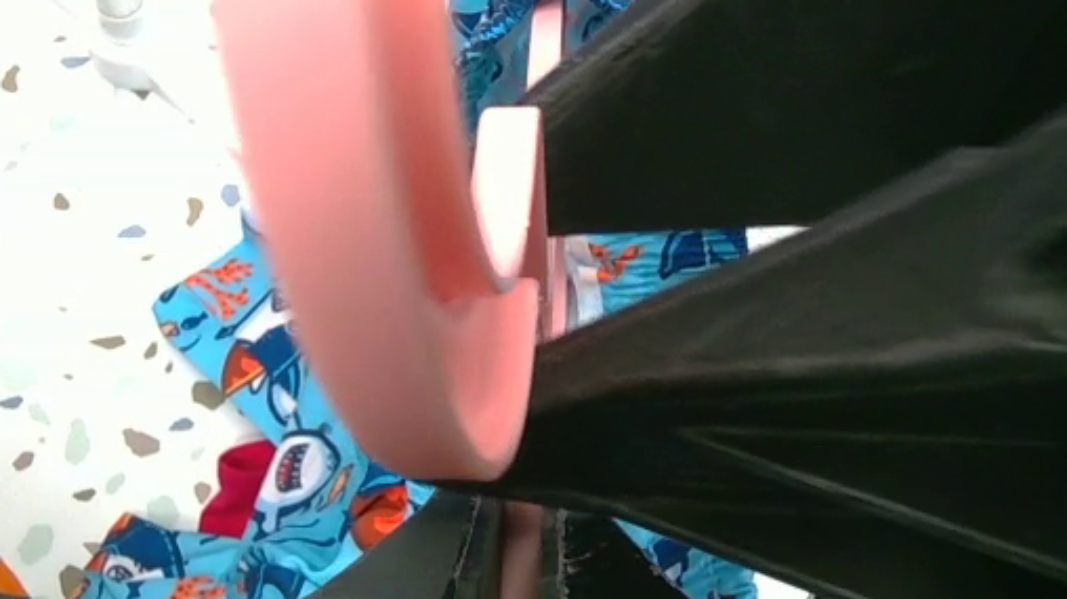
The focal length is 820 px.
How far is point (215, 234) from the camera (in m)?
0.471
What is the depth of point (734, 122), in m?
0.112
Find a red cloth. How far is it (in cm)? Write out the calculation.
Position in the image: (240, 469)
Endpoints: (219, 534), (250, 445)
Size in pixels = √((250 - 219)² + (534 - 445)²) = 94 px
True size ≈ 4.8 cm
Depth = focal length × true size / size in pixels = 820 × 4.8 / 94 = 41.9 cm
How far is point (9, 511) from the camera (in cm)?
40.6
